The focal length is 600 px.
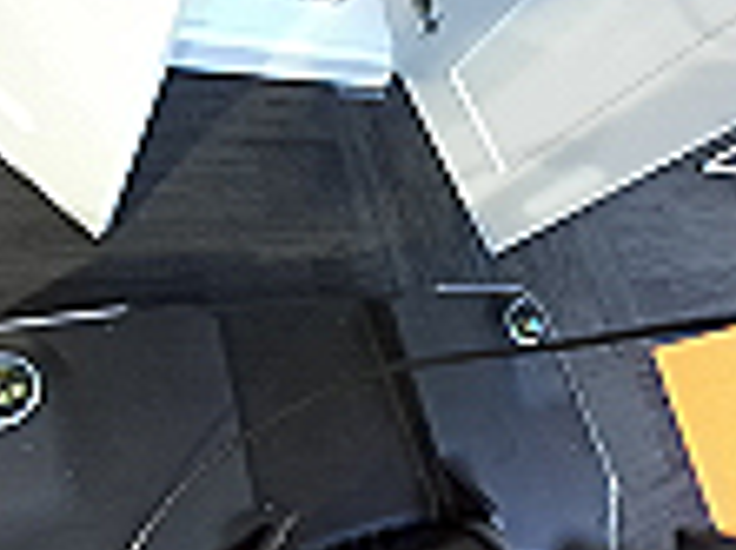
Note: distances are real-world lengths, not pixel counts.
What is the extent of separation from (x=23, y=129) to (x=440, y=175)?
716 mm

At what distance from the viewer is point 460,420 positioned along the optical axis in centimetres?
62.0

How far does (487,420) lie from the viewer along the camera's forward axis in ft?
2.093

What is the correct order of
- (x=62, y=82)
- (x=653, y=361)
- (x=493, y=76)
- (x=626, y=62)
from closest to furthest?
(x=62, y=82) → (x=626, y=62) → (x=493, y=76) → (x=653, y=361)

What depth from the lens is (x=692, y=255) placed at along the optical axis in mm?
1454

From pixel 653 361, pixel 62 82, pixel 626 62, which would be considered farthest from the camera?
pixel 653 361

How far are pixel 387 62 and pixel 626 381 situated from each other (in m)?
0.771

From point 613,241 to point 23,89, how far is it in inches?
45.49

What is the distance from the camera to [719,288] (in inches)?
57.70

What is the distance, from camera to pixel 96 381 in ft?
1.532

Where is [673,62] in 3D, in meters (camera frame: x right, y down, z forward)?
(0.358, -0.249, 0.702)

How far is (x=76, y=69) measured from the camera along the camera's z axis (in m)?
0.506

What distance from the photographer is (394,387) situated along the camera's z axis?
635 mm

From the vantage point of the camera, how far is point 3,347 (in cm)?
44.4

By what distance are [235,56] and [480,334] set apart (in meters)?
0.592

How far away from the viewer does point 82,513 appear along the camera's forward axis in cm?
42.2

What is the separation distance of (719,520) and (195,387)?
116.6 centimetres

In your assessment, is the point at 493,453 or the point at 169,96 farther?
the point at 169,96

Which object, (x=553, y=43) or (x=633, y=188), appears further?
(x=633, y=188)

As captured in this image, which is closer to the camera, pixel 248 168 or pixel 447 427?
pixel 447 427

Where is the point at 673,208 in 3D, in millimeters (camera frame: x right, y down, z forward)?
(760, -165, 1483)

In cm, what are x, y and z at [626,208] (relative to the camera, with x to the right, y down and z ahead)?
(60.1, -15.4, 138.4)

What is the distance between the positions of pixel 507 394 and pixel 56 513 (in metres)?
0.454
